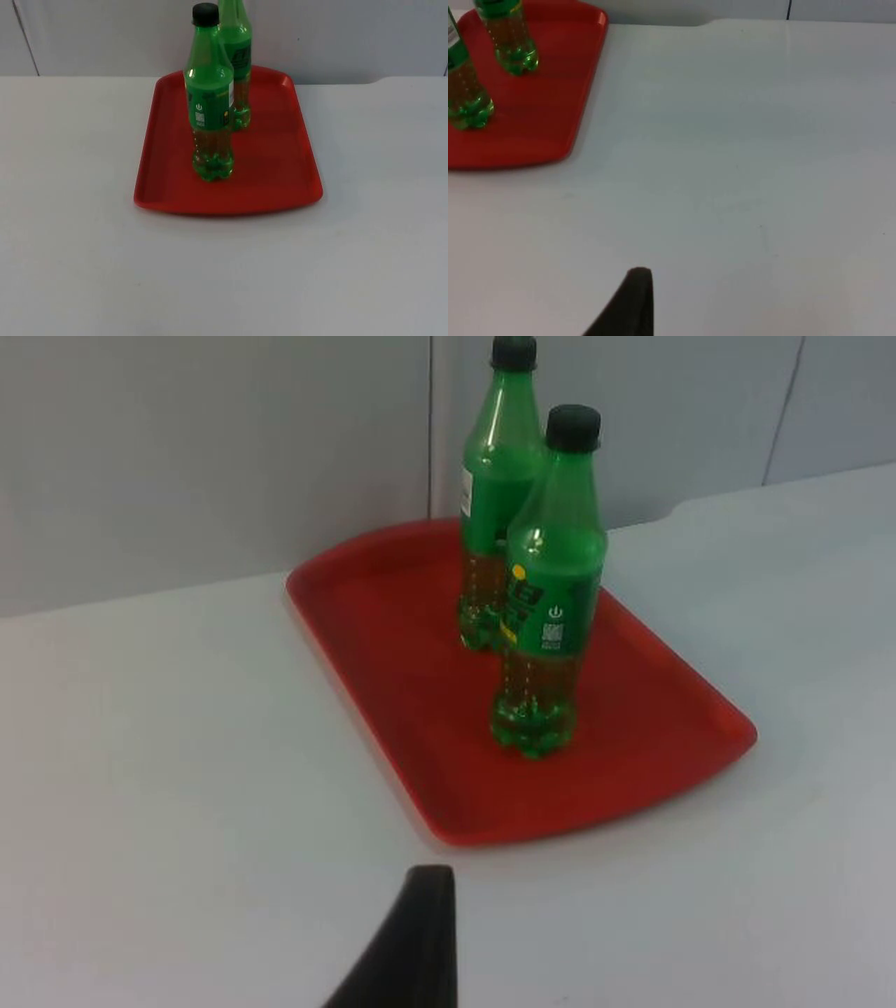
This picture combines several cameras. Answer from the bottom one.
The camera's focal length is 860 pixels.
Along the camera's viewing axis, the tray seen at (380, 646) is 69.5 cm out.
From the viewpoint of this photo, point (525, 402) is 57.9 cm away.
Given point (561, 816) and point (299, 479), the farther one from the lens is point (299, 479).
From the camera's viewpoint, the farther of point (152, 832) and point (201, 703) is point (201, 703).
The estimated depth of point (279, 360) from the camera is 66.1 cm.
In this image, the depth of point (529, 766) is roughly 59.5 cm.
